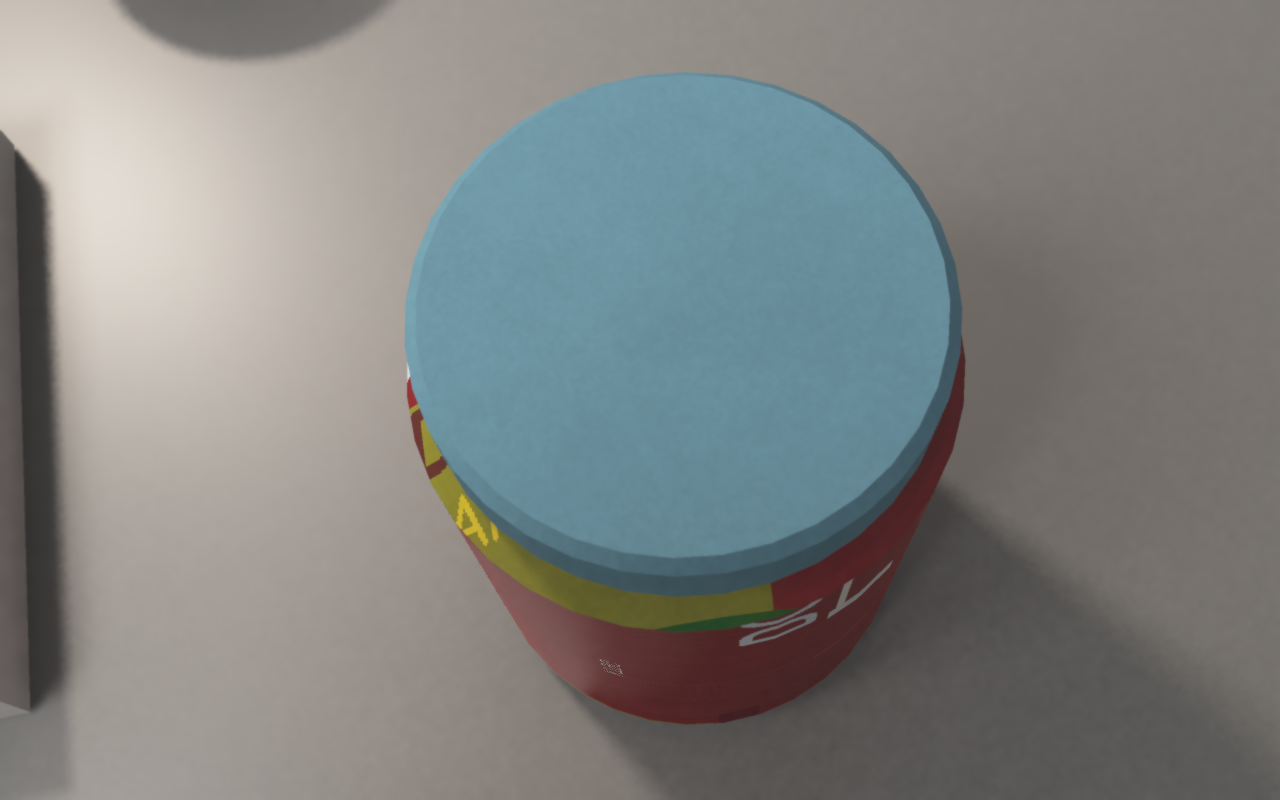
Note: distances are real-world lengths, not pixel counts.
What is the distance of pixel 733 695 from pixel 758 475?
79 millimetres

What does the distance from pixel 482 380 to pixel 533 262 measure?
20mm

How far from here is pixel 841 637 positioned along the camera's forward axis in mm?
241

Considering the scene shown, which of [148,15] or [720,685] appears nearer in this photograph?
[720,685]

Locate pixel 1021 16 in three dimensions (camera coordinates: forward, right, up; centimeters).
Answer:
(34.3, 9.6, 9.7)

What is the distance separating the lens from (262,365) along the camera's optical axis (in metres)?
0.317

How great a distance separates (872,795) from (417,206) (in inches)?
6.78

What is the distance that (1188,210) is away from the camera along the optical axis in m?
0.320

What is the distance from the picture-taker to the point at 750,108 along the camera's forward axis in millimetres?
204

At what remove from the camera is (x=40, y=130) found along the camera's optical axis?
1.133 ft

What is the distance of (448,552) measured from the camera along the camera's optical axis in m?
0.298

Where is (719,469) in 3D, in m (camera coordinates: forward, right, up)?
(0.183, 0.011, -0.009)

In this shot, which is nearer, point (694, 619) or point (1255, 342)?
point (694, 619)

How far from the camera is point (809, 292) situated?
0.630 feet

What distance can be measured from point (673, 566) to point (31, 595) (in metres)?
0.184

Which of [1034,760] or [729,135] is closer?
[729,135]

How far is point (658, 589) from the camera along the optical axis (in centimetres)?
18.7
